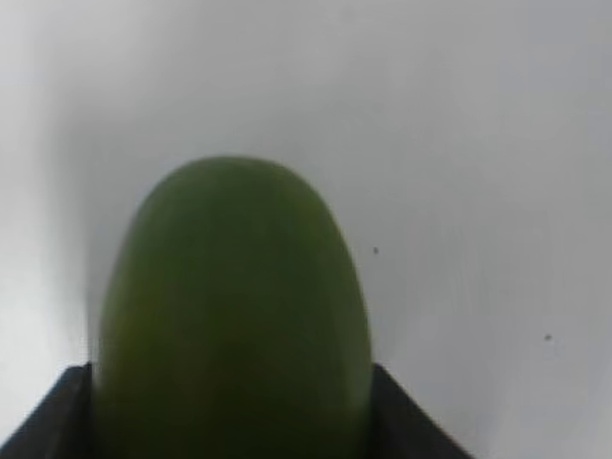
<question>The cucumber at (226, 376) is the target. How far do I shift sideways and vertically to align?</question>
<answer>right: 0 millimetres, up: 25 millimetres</answer>
